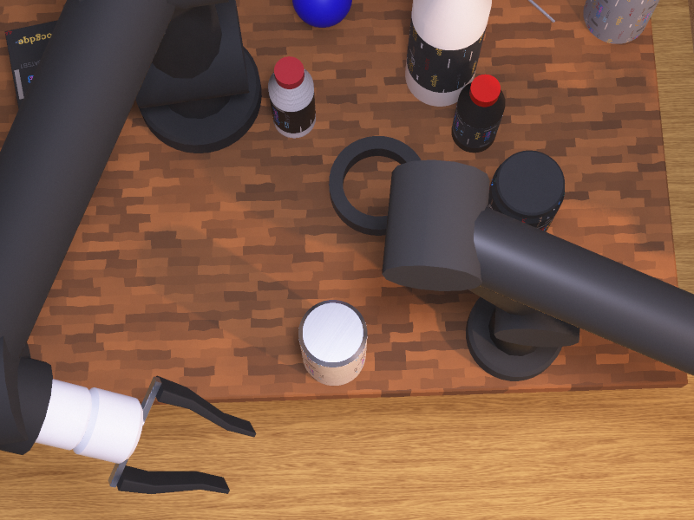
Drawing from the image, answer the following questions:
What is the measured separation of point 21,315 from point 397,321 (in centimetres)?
45.9

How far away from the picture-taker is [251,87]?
1.360 metres

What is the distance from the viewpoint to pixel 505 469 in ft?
6.266

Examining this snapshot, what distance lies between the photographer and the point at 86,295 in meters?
1.338

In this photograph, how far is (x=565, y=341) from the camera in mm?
1130

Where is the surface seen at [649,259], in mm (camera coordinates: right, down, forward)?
(323, 0, 1348)

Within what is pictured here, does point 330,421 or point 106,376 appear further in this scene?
point 330,421

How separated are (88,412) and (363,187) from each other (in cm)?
44.6

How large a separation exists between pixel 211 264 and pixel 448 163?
466mm

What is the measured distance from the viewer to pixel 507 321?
3.649 feet

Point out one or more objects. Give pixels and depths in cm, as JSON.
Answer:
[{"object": "bottle", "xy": [291, 98], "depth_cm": 128.4}, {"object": "jar", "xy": [528, 188], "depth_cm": 122.1}]

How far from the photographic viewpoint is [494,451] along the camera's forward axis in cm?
191.7

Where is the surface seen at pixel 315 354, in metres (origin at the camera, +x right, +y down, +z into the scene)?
(-0.030, 0.089, 1.199)

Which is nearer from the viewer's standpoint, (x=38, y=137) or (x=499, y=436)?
(x=38, y=137)

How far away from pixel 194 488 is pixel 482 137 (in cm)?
48.2

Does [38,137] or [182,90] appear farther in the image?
[182,90]

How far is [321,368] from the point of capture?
1219 millimetres

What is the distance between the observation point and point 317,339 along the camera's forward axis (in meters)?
1.202
